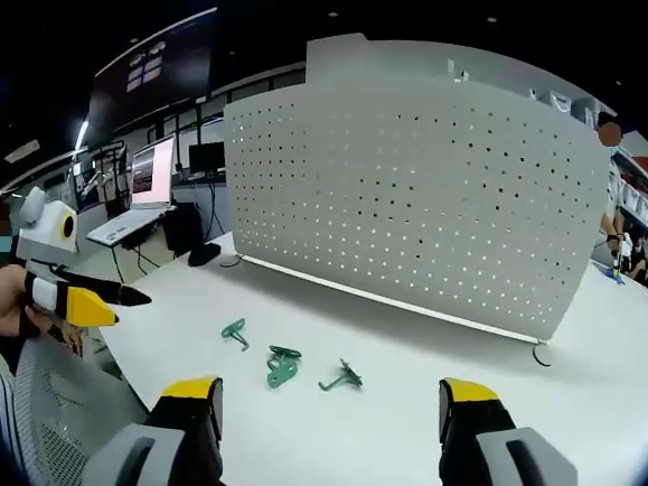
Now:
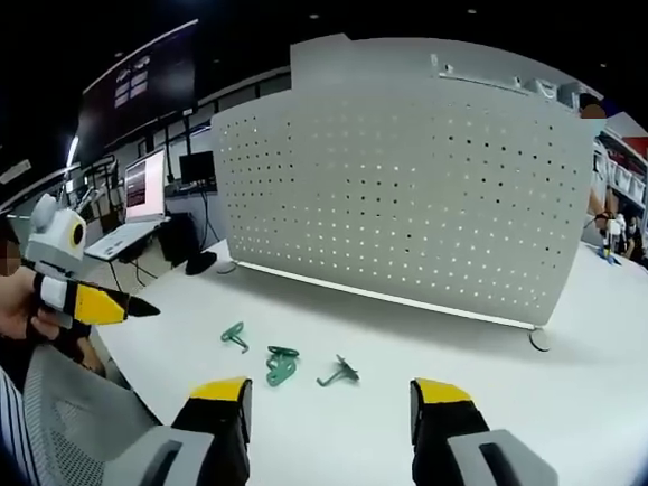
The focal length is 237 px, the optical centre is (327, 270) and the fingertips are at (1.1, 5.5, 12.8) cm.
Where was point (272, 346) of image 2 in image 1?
[274, 346]
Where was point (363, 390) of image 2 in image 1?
[365, 396]
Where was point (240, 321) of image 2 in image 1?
[241, 318]
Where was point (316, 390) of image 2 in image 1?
[317, 393]
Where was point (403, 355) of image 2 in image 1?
[407, 362]
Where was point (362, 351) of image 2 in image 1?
[366, 356]
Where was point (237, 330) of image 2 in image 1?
[238, 327]
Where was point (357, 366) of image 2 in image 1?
[360, 371]
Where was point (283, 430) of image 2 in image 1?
[284, 433]
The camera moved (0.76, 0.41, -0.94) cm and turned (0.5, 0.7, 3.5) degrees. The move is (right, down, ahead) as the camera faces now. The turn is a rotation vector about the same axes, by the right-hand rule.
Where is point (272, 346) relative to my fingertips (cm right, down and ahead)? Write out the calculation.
Same point in image 1: (274, 346)
Lens distortion: small
Without the rotation = (274, 346) rotated by (-0.5, -0.7, -3.5) degrees = (276, 352)
Parallax in y = 352 - 346 = 6 px, too small to triangulate
Depth: about 30.8 cm
Right of the camera: about -7.6 cm
Down from the camera: about 10.4 cm
From the fingertips = (right, down, depth) - fingertips = (-7.6, 10.4, 30.8) - (1.1, 5.5, 12.8) = (-8.7, 4.9, 18.0) cm
Would closing now pinch that exact spot? no
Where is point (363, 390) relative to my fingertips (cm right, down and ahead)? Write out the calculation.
Same point in image 1: (365, 396)
Lens distortion: too large to triangulate
Depth: about 26.0 cm
Right of the camera: about 4.3 cm
Down from the camera: about 14.5 cm
From the fingertips = (right, down, depth) - fingertips = (4.3, 14.5, 26.0) - (1.1, 5.5, 12.8) = (3.2, 9.0, 13.2) cm
Would closing now pinch that exact spot? no
